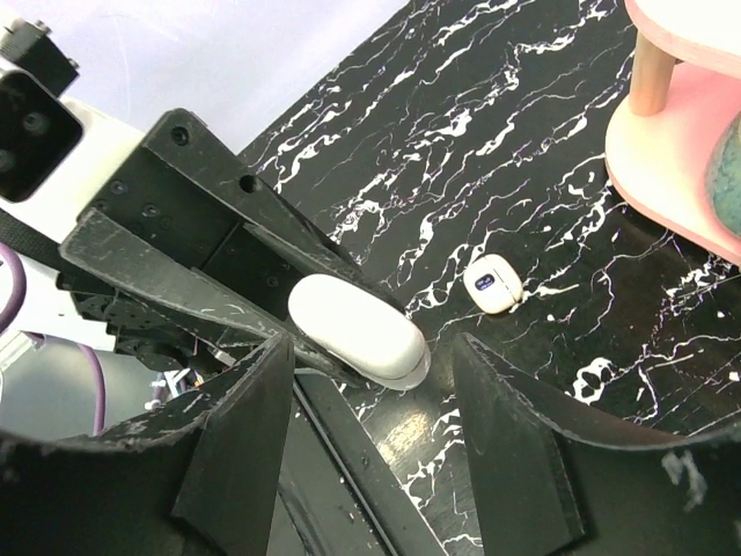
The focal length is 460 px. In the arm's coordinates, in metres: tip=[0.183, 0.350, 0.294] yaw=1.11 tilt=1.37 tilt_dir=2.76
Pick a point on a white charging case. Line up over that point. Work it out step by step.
White charging case: pixel (349, 321)
Where the gripper would land: (369, 341)
Offset right in the image ≈ -0.005 m
Offset up in the image ≈ 0.006 m
Image right, in the arm's axes = (cos(yaw), sin(yaw)) = (cos(1.11), sin(1.11)) = (0.445, 0.896)
Image up, in the arm's axes = (-sin(yaw), cos(yaw)) = (-0.896, 0.445)
Move = offset right * image right + offset up * image up = -0.005 * (0.445, 0.896) + 0.006 * (-0.896, 0.445) = (-0.008, -0.002) m
New position = tip + move = (0.183, 0.350) + (-0.008, -0.002) = (0.175, 0.348) m
Distance to move = sqrt((-0.008)^2 + (-0.002)^2) = 0.008 m
Lined up already (within 0.02 m)? 0.008 < 0.02, so yes
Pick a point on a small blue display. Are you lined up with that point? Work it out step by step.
Small blue display: pixel (488, 278)
Where the gripper would land: (369, 341)
Offset right in the image ≈ 0.008 m
Offset up in the image ≈ 0.145 m
Image right, in the arm's axes = (cos(yaw), sin(yaw)) = (cos(1.11), sin(1.11)) = (0.445, 0.896)
Image up, in the arm's axes = (-sin(yaw), cos(yaw)) = (-0.896, 0.445)
Move = offset right * image right + offset up * image up = 0.008 * (0.445, 0.896) + 0.145 * (-0.896, 0.445) = (-0.126, 0.072) m
New position = tip + move = (0.183, 0.350) + (-0.126, 0.072) = (0.057, 0.422) m
Distance to move = sqrt((-0.126)^2 + 0.072^2) = 0.145 m
Lined up (within 0.02 m)? 0.145 >= 0.02, so no
